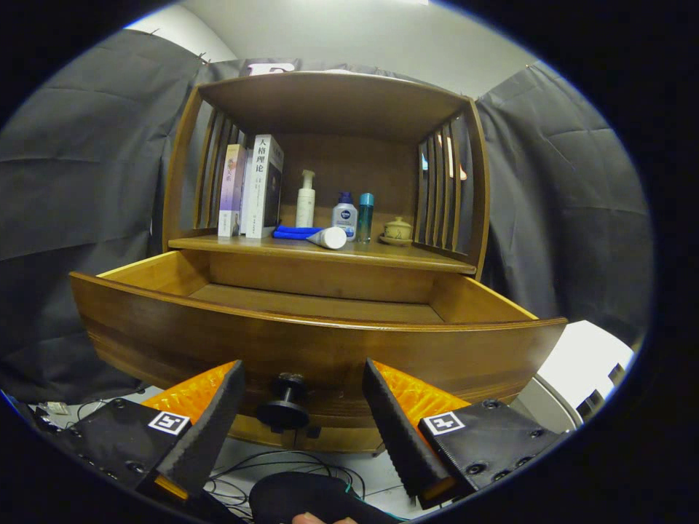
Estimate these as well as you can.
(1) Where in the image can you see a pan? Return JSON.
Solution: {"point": null}
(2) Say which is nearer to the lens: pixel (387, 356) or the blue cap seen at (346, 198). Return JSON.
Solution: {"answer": "pixel (387, 356)"}
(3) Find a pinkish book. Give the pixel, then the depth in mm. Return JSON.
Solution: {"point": [232, 189], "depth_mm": 438}
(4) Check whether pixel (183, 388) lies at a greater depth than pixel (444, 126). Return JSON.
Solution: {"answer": false}
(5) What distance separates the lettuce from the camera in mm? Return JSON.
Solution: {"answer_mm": null}
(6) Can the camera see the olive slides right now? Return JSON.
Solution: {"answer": false}
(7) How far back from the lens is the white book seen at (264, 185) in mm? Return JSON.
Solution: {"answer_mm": 451}
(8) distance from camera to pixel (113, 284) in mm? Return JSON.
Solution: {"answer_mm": 129}
